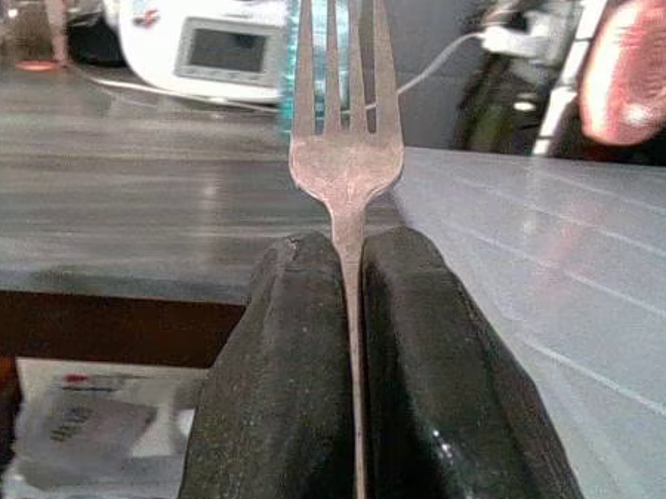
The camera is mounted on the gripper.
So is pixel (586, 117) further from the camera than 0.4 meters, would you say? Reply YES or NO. YES
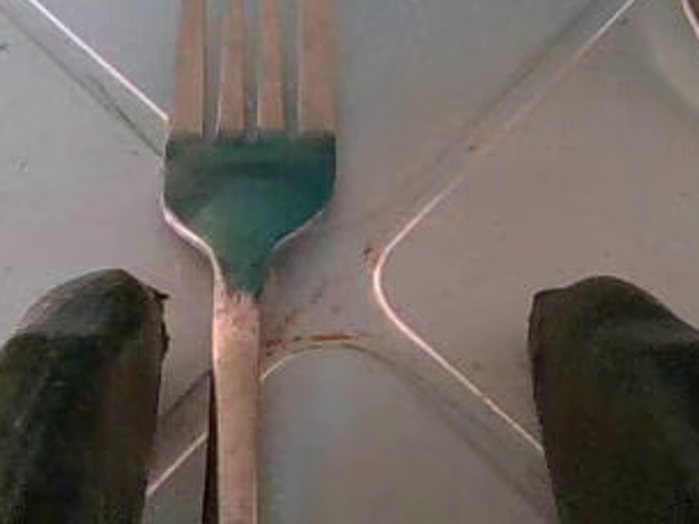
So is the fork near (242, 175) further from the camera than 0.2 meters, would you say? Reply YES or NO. NO
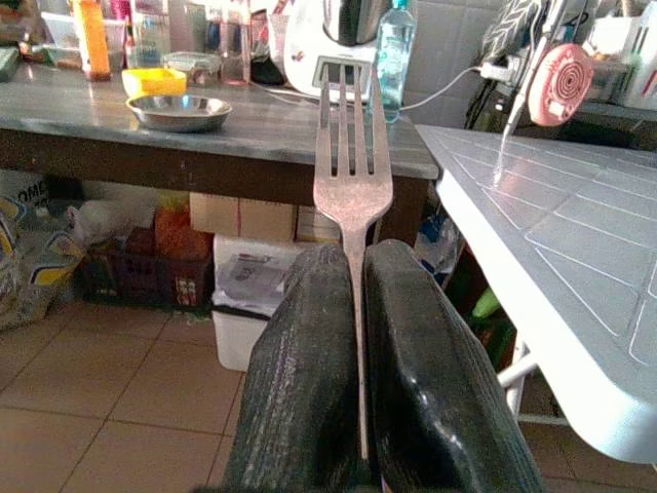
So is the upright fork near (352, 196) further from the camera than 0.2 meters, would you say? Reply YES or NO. NO
